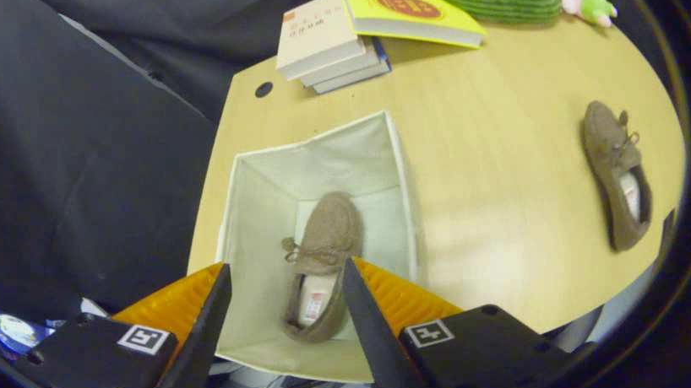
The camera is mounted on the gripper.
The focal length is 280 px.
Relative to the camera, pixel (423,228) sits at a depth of 38 cm.
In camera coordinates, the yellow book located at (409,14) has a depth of 40 cm.
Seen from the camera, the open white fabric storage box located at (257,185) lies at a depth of 35 cm.
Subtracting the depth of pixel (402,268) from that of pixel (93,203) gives 23 cm.
